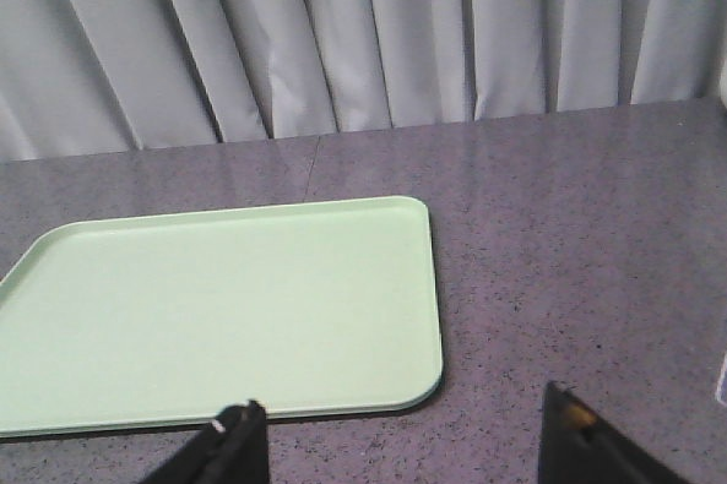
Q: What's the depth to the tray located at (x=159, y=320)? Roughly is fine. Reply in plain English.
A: Looks like 476 mm.
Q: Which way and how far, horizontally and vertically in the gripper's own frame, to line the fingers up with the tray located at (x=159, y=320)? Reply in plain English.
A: Move the gripper 185 mm left and 127 mm down.
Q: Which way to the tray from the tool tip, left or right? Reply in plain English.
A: Left for the tray.
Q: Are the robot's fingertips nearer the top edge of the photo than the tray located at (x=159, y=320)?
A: No.
